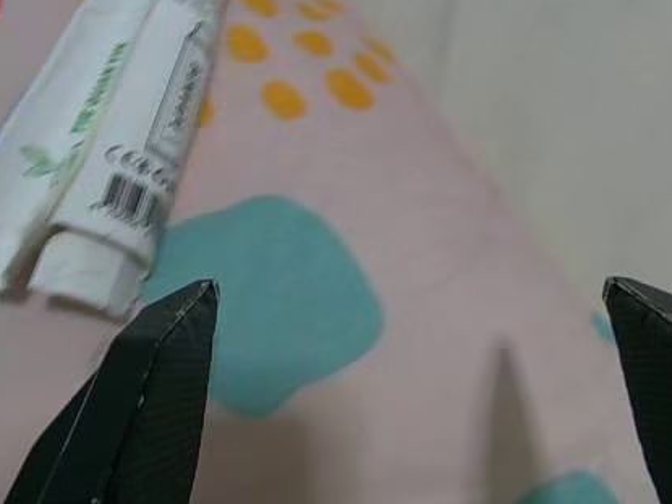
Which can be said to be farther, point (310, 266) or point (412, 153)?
point (412, 153)

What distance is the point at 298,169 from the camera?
15.7 cm

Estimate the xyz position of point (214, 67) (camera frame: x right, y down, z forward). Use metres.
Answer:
(-0.031, -0.048, 0.168)

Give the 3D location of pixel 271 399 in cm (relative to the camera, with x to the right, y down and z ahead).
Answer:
(-1.3, 2.9, 13.1)

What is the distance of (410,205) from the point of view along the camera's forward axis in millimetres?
160

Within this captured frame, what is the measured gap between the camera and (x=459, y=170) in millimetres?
176

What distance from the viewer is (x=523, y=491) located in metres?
0.135

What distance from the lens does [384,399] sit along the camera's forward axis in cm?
13.6

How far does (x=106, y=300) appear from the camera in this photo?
0.431 feet

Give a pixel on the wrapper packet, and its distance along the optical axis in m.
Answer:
(114, 154), 0.145 m

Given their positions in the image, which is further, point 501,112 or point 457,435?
point 501,112

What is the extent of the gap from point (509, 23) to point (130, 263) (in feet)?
1.063

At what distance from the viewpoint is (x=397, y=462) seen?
0.431 feet

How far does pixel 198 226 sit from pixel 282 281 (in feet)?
0.073

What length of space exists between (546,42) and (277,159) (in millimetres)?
283

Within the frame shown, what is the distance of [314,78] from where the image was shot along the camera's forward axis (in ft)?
0.581

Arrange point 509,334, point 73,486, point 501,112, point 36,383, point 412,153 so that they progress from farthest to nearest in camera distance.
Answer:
1. point 501,112
2. point 412,153
3. point 509,334
4. point 36,383
5. point 73,486

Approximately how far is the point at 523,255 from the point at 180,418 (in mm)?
102
